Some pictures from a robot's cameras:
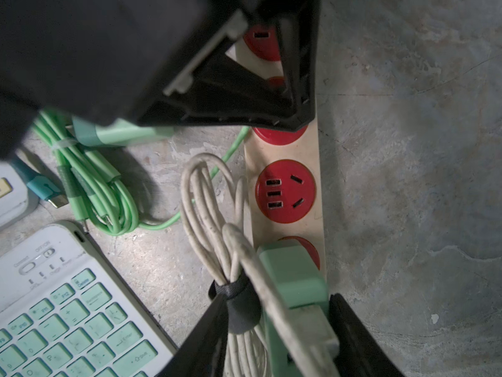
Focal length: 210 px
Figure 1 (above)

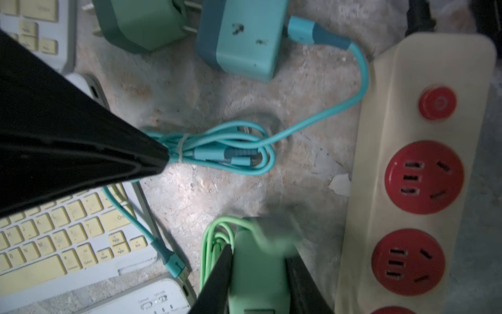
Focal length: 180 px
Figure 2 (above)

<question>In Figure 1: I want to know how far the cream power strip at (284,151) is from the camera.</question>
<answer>~12.5 cm.</answer>
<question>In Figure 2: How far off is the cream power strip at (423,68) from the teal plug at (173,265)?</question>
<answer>~19.7 cm.</answer>
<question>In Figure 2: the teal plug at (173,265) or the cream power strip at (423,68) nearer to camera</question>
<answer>The cream power strip.</answer>
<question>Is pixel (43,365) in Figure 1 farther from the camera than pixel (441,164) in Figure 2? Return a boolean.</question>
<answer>True</answer>
